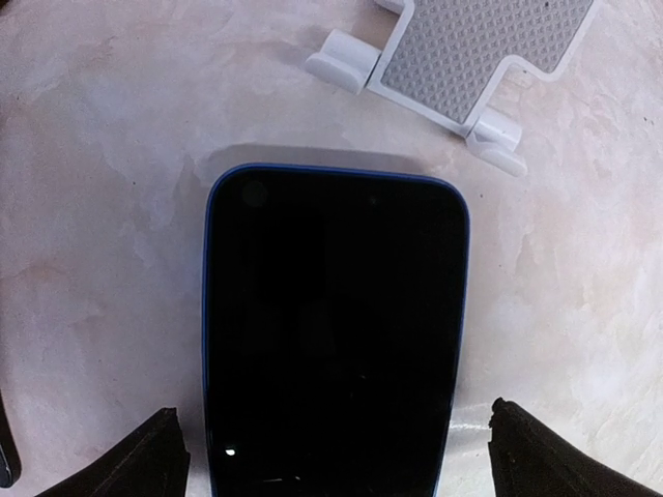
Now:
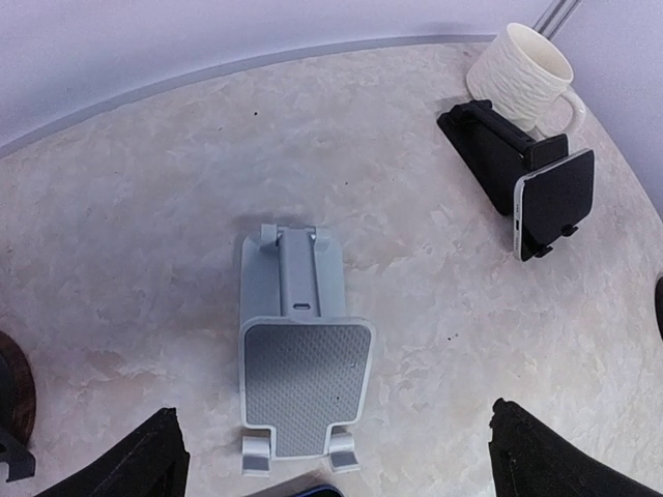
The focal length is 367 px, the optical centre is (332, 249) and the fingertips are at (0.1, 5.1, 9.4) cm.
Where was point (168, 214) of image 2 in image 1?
out of view
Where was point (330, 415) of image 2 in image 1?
[518, 41]
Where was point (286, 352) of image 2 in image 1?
out of view
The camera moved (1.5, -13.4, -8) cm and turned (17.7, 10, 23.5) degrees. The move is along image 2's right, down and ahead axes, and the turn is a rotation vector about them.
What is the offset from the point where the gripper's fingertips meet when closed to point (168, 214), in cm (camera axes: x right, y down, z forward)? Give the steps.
Match in image 1: out of view, so can't triangulate
Depth ≈ 23.6 cm
Right of the camera ≈ -11.4 cm
Down from the camera ≈ -2.4 cm
From the fingertips = (right, down, depth) - fingertips = (-11.4, -2.4, 23.6) - (0.1, 5.1, 9.4) = (-11.5, -7.5, 14.2) cm
Between the fingers? no
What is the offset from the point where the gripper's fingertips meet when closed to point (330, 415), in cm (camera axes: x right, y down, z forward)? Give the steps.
Match in image 1: (518, 41)
Lens distortion: too large to triangulate
Depth ≈ 18.3 cm
Right of the camera ≈ -0.1 cm
Down from the camera ≈ 8.9 cm
From the fingertips = (right, down, depth) - fingertips = (-0.1, 8.9, 18.3) - (0.1, 5.1, 9.4) = (-0.2, 3.8, 8.9) cm
Between the fingers? no
